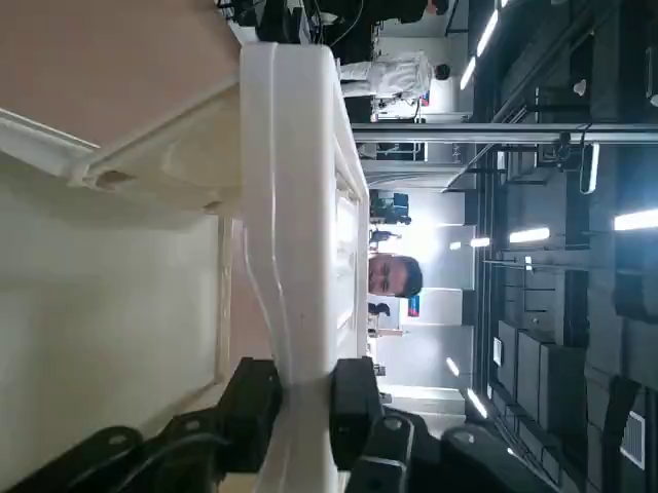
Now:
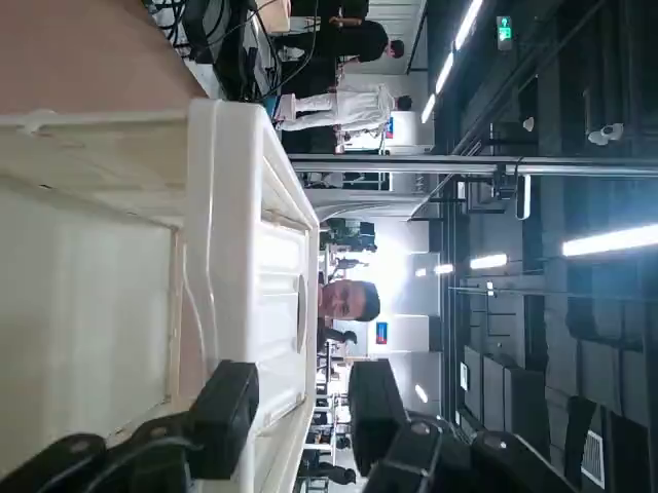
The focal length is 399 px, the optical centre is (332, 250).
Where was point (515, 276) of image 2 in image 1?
[557, 251]
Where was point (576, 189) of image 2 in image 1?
[630, 159]
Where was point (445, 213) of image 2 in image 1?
[483, 184]
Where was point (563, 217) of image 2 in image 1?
[615, 189]
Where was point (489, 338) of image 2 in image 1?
[526, 313]
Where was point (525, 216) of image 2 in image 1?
[591, 188]
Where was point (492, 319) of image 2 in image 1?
[530, 295]
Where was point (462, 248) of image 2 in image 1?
[499, 220]
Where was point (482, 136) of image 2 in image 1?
[527, 101]
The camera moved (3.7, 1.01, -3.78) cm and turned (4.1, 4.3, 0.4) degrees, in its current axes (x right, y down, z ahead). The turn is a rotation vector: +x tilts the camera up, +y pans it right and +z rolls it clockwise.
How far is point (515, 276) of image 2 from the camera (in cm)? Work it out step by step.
Match in image 1: (557, 251)
Lens distortion: small
Without the rotation = (557, 251) rotated by (-4.1, -4.3, -0.4) degrees = (520, 278)
Shift in x = 520 - 515 = 5 px, too small to triangulate
Depth ≈ 501.3 cm
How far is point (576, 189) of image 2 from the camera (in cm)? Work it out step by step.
Match in image 1: (630, 159)
Lens distortion: small
Without the rotation = (630, 159) rotated by (-4.1, -4.3, -0.4) degrees = (582, 191)
Shift in x = 582 - 576 = 6 px, too small to triangulate
Depth ≈ 372.7 cm
